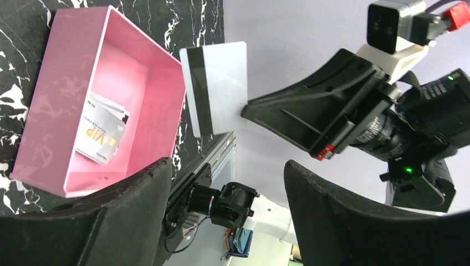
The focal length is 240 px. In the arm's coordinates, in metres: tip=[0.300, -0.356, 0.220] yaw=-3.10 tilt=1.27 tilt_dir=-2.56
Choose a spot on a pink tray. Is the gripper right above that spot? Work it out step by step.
Pink tray: at (105, 59)
Where the gripper would land: (39, 130)
Error right in the picture ≈ 0.108 m
Error up in the picture ≈ 0.053 m
Picture right, in the arm's axes = (cos(yaw), sin(yaw)) = (cos(-3.10), sin(-3.10)) = (-0.999, -0.042)
Picture up, in the arm's axes = (-sin(yaw), cos(yaw)) = (0.042, -0.999)
Move = error right · picture right + error up · picture up = 0.108 · (-0.999, -0.042) + 0.053 · (0.042, -0.999) = (-0.106, -0.057) m
Goal = tip + move = (0.300, -0.356) + (-0.106, -0.057) = (0.194, -0.413) m
Length of the move = √((-0.106)² + (-0.057)²) = 0.120 m
Lined up (within 0.02 m)? 0.120 ≥ 0.02, so no
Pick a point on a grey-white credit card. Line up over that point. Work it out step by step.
Grey-white credit card: at (102, 127)
Where the gripper would land: (39, 130)
Error right in the picture ≈ 0.075 m
Error up in the picture ≈ -0.023 m
Picture right, in the arm's axes = (cos(yaw), sin(yaw)) = (cos(-3.10), sin(-3.10)) = (-0.999, -0.042)
Picture up, in the arm's axes = (-sin(yaw), cos(yaw)) = (0.042, -0.999)
Move = error right · picture right + error up · picture up = 0.075 · (-0.999, -0.042) + (-0.023) · (0.042, -0.999) = (-0.076, 0.020) m
Goal = tip + move = (0.300, -0.356) + (-0.076, 0.020) = (0.224, -0.336) m
Length of the move = √((-0.076)² + 0.020²) = 0.079 m
Lined up to begin with (within 0.02 m)? 0.079 ≥ 0.02, so no
